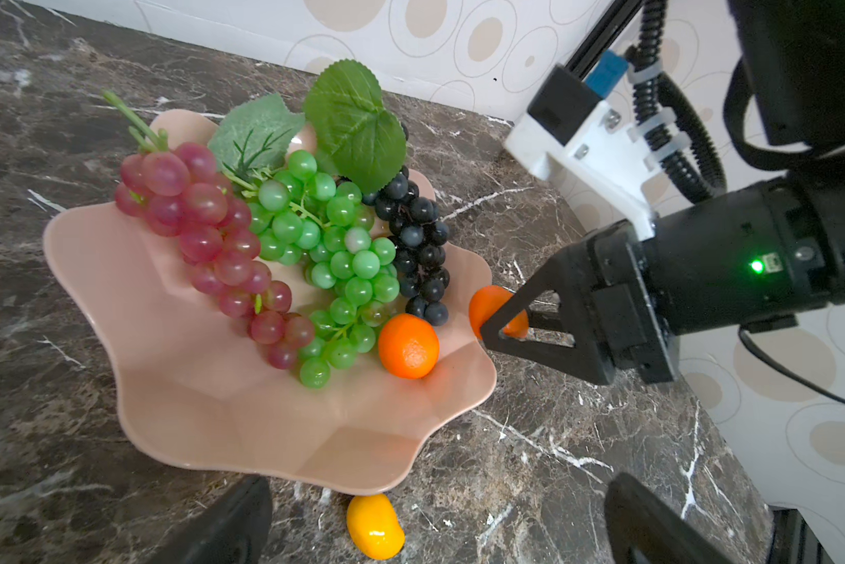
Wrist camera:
gripper opening for the bowl tangerine at [408, 346] = 44 mm
the held tangerine at [486, 306]–the fruit bowl at [188, 397] distance = 171 mm
estimated depth of the bowl tangerine at [408, 346] = 235 mm
